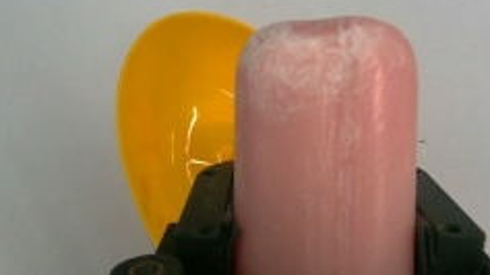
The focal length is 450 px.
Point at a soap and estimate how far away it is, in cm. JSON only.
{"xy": [327, 71], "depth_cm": 7.1}
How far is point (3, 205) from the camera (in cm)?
19.7
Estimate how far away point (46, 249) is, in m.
0.194
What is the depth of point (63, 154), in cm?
20.1
